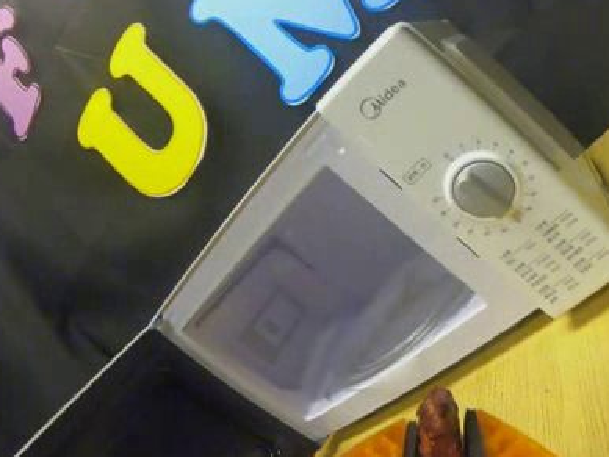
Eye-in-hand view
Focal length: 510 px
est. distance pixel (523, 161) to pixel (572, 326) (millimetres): 141
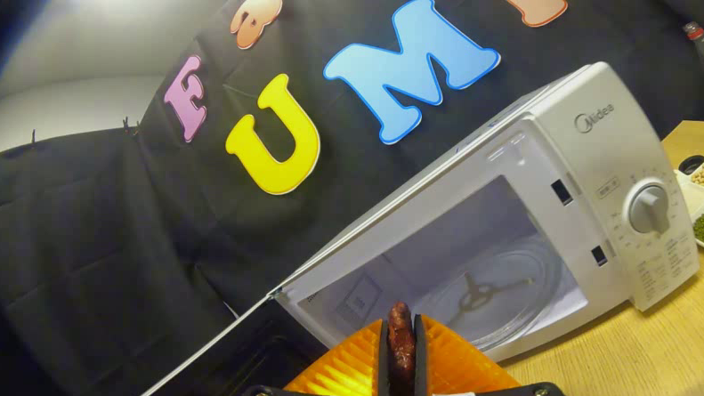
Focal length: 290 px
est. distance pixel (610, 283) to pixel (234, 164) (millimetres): 926
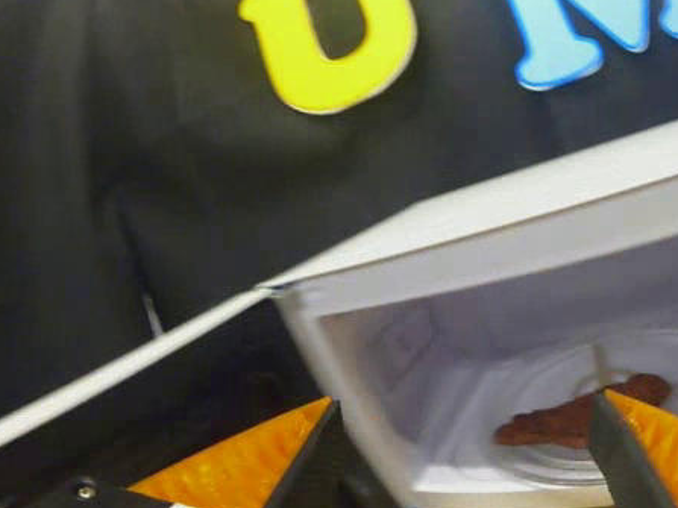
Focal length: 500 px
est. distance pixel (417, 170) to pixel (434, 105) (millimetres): 108
